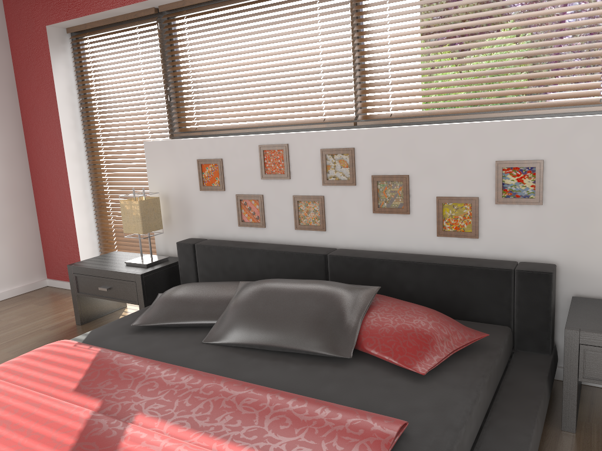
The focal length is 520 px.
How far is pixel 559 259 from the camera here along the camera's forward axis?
2336 millimetres

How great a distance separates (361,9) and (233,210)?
4.56ft

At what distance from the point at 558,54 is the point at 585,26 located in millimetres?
156

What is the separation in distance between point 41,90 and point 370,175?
114 inches

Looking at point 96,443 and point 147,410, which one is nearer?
point 96,443

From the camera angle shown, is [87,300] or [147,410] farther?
[87,300]

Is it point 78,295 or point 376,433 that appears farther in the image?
point 78,295

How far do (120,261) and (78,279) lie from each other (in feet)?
0.96

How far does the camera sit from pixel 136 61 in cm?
387

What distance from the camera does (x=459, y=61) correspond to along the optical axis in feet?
8.70

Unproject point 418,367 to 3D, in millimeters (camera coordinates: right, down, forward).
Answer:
(429, 517, 1897)

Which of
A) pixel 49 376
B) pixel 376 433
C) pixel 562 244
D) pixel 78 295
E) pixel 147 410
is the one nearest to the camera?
pixel 376 433

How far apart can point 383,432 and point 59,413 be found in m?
1.05

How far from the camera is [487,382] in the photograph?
186 centimetres

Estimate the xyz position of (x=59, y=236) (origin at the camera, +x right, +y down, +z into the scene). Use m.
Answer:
(-2.03, 0.09, 4.37)

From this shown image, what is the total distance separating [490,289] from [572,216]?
475 mm

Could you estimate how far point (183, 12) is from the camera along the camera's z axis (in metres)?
3.49

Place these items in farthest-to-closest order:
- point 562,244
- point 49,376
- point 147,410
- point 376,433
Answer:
point 562,244 → point 49,376 → point 147,410 → point 376,433

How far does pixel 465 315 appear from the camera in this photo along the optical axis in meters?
2.41

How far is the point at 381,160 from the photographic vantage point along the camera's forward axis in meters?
2.68

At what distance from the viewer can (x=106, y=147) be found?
4149mm

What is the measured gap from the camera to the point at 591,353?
194cm

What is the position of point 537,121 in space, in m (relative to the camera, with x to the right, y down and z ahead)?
(1.03, -0.45, 2.27)
